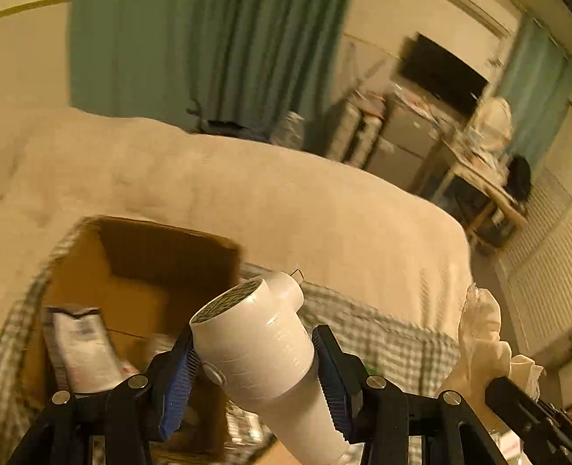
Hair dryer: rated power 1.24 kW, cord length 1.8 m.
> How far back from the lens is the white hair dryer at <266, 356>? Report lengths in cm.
9.6 cm
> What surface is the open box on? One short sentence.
It is on a checkered cloth.
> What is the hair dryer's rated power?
1.24 kW
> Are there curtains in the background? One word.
Yes
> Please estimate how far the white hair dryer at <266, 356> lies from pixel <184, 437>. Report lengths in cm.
28.5 cm
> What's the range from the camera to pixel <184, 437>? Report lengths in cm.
25.0 cm
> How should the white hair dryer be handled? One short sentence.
Grip it firmly around its body and keep the air intake grille uncovered.
